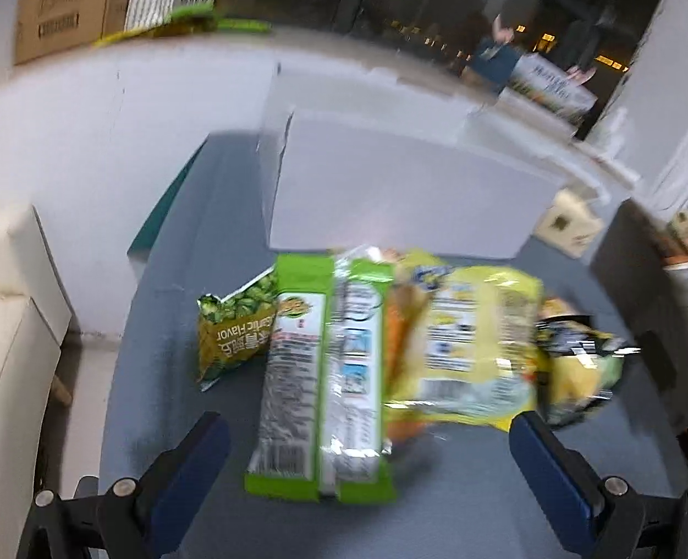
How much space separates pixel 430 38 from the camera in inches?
31.51

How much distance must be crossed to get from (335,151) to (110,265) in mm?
583

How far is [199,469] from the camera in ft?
0.26

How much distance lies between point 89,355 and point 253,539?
0.90 meters

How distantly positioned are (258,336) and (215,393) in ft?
0.14

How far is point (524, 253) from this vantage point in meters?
0.40

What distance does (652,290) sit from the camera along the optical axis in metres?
0.82

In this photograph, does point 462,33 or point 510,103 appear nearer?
point 510,103

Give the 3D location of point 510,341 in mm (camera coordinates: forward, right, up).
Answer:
(178, 97, -35)

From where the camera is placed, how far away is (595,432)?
22.5cm

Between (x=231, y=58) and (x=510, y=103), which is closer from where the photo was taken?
(x=231, y=58)

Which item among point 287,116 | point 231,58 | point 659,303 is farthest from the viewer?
point 659,303

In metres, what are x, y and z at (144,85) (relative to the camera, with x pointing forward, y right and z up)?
(0.355, -0.281, 0.278)

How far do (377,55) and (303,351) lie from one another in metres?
0.63

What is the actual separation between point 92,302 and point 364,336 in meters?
0.75

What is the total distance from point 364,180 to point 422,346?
133 mm

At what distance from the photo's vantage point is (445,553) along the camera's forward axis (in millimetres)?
141

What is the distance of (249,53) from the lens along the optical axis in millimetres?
359

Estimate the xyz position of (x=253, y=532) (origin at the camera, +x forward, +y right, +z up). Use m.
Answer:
(0.132, -0.050, -0.126)

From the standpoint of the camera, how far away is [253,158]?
39.0 cm

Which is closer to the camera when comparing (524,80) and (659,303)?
(524,80)

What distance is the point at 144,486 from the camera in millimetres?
63

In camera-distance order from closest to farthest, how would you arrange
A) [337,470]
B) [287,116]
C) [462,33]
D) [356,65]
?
[337,470] < [287,116] < [356,65] < [462,33]
